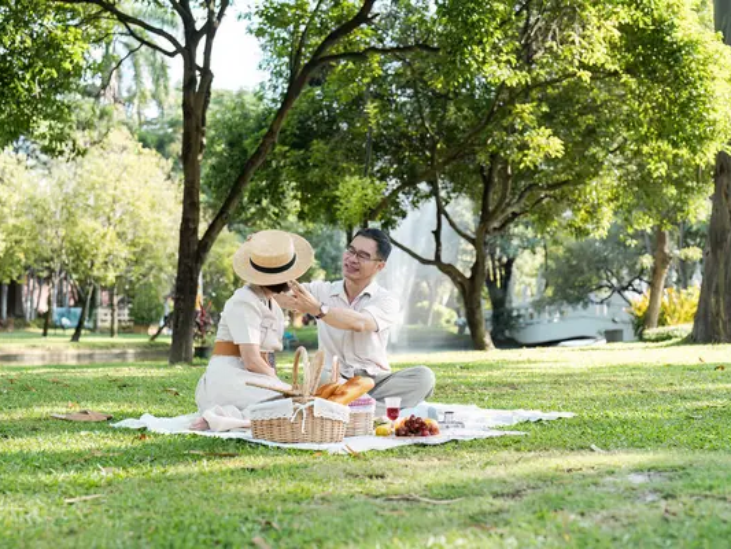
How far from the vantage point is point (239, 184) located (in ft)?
52.9

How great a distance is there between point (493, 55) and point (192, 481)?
11.3 meters

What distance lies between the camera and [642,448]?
19.0ft

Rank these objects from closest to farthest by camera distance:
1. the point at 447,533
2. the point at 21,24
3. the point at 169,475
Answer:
the point at 447,533 < the point at 169,475 < the point at 21,24

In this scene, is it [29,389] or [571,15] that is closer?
[29,389]

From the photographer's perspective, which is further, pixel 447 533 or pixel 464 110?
pixel 464 110

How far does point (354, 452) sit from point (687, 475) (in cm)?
190

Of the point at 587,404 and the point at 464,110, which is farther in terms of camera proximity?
the point at 464,110

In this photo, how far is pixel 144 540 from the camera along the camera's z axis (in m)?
3.60

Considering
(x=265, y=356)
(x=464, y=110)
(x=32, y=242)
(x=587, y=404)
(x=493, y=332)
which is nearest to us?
(x=265, y=356)

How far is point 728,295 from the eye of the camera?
18101 millimetres

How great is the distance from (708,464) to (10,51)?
11737mm

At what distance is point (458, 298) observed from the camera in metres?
52.1

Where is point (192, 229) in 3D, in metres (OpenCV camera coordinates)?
(-2.74, -0.71, 15.90)

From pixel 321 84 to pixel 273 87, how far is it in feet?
5.66

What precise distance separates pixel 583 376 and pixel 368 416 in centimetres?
607

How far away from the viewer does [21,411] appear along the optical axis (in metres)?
8.25

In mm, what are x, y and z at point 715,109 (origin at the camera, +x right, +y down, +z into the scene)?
(5631, -2661, 16007)

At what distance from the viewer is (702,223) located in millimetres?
36248

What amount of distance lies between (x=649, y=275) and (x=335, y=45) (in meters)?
27.1

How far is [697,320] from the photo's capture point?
746 inches

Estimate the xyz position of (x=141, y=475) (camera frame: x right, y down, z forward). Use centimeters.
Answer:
(-111, 100, 497)

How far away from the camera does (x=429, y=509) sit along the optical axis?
3.99 m
